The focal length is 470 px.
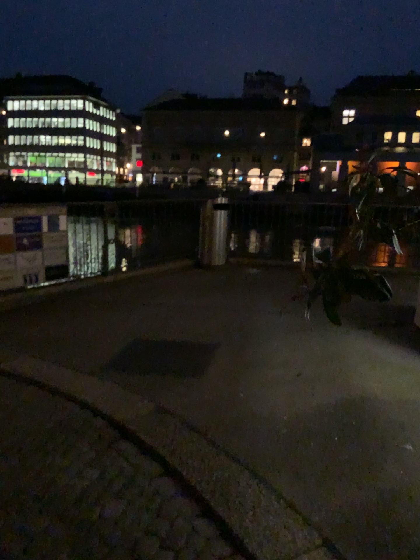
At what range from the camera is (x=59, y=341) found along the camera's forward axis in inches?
167

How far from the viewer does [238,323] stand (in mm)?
4812

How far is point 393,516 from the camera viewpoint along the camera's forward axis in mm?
1981

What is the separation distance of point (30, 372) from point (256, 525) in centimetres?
229

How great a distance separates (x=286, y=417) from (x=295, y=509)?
2.75ft

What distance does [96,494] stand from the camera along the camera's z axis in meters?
2.16

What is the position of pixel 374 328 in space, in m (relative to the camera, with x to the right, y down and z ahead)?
(1.60, 0.53, 4.53)

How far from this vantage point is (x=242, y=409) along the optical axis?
298cm

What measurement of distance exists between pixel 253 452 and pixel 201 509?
51 centimetres

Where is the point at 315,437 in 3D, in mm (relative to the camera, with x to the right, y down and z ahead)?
(596, 921, 2619)

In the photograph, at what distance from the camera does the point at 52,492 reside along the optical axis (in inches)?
85.0

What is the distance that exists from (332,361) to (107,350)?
1901 mm

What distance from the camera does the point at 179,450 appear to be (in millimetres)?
2527

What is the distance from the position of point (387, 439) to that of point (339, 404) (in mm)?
465

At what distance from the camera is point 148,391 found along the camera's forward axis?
3.24 metres

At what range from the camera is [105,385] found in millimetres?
3355

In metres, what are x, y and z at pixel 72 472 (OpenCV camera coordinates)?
(-0.68, 0.99, 2.32)
